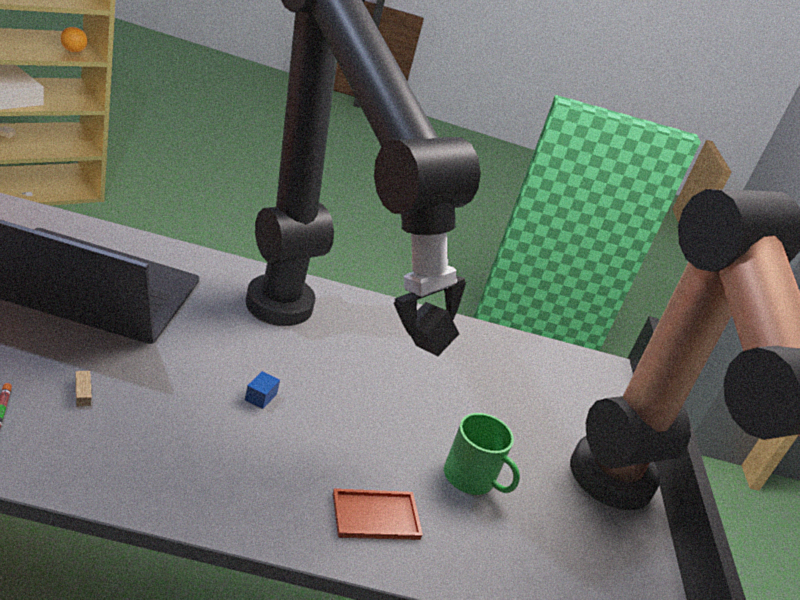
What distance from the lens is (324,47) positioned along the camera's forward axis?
4.014 feet

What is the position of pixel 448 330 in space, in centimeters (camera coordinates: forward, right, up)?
(112.5, 6.7, -4.2)

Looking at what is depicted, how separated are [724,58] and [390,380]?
3.398 metres

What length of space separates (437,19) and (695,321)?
3449 millimetres

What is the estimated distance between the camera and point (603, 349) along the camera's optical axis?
2.976m

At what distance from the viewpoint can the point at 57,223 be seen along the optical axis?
4.988 ft

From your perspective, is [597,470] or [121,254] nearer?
[597,470]

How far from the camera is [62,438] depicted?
43.60 inches

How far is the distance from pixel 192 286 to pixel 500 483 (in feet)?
2.080

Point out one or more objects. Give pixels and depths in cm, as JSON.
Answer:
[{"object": "tray", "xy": [376, 514], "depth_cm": 113.1}, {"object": "mug", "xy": [477, 462], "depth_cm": 117.7}]

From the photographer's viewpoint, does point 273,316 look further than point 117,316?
Yes

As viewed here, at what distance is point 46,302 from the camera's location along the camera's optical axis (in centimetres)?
128.2

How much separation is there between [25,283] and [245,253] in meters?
1.662

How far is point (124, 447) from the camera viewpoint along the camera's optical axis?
3.679ft

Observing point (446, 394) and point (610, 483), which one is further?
point (446, 394)

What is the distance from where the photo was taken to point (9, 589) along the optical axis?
166.7 centimetres

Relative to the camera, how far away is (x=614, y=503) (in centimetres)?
125.4

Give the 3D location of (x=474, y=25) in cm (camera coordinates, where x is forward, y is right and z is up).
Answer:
(420.0, 38.3, 141.1)
